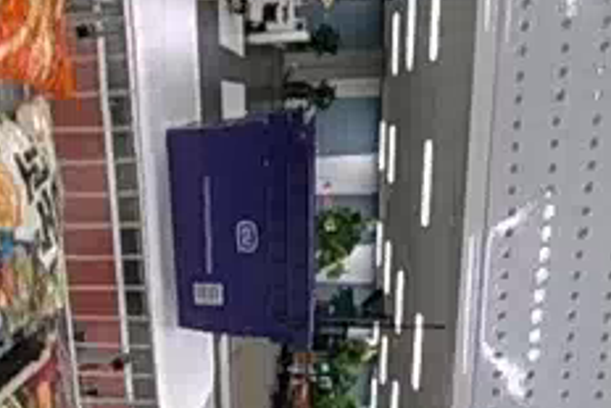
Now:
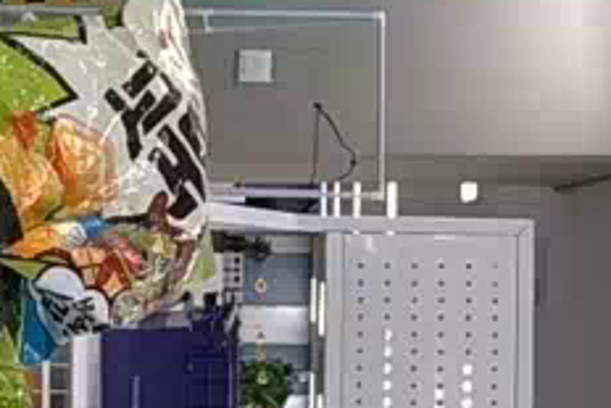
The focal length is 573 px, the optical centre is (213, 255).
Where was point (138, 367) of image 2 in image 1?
[208, 167]
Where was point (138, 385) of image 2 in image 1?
[209, 189]
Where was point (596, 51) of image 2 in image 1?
out of view
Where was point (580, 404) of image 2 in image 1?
out of view
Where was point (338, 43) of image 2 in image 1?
out of view
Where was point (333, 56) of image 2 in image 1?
out of view
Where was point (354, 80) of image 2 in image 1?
out of view
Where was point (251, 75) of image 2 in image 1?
out of view
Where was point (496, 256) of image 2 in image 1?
out of view
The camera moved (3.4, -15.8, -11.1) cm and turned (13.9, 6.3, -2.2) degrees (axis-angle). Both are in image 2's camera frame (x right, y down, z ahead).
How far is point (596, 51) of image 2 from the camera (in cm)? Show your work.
Match in image 1: out of view, so can't triangulate
Depth by eye ≈ 205.1 cm
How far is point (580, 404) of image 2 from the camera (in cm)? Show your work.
Match in image 1: out of view, so can't triangulate
Depth by eye ≈ 259.7 cm
